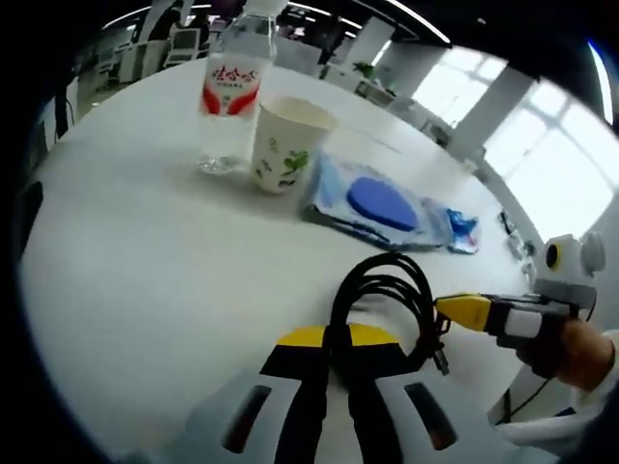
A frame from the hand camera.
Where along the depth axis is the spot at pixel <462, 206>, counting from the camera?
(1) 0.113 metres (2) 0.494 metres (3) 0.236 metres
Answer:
2
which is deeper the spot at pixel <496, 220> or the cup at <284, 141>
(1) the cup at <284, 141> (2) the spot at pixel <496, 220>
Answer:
2
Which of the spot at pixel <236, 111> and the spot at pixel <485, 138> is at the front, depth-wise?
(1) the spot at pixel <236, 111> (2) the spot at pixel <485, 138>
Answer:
1
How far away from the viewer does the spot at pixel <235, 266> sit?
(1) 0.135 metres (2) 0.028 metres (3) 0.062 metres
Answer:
1
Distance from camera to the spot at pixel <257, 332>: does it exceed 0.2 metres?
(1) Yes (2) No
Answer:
2
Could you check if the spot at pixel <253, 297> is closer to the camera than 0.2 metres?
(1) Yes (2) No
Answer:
1
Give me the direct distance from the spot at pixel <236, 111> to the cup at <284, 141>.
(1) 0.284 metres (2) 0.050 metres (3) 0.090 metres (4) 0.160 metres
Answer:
2
